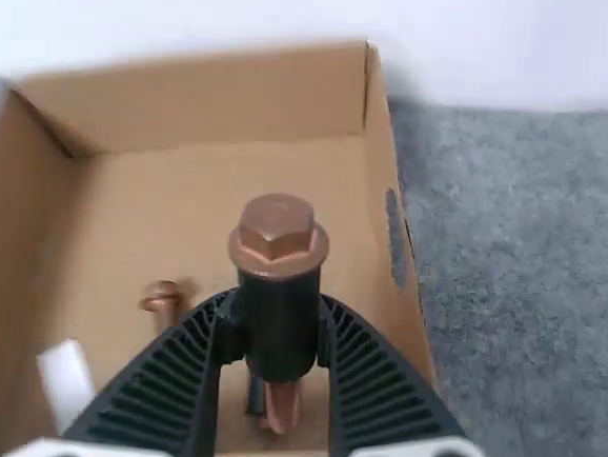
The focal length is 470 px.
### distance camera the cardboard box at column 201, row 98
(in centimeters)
The cardboard box at column 201, row 98 sits about 26.2 centimeters away.

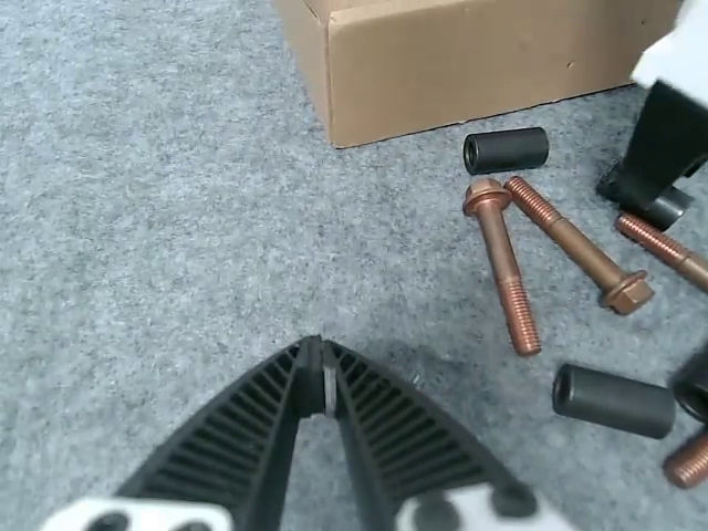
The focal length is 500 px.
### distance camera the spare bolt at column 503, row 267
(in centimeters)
The spare bolt at column 503, row 267 sits about 19.9 centimeters away.

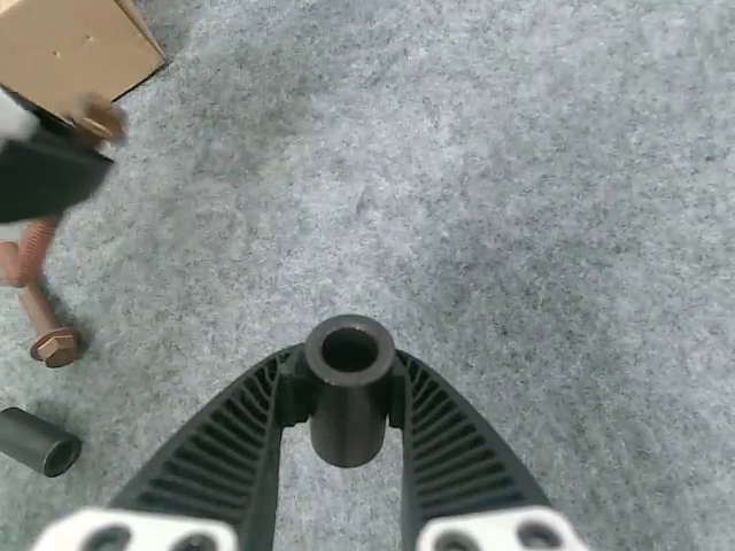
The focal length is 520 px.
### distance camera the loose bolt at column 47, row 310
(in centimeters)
The loose bolt at column 47, row 310 sits about 23.8 centimeters away.

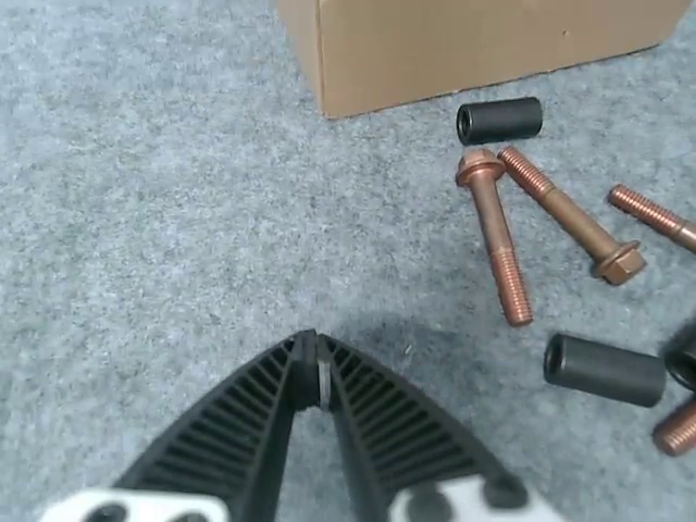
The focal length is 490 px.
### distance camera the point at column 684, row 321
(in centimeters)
The point at column 684, row 321 sits about 19.0 centimeters away.

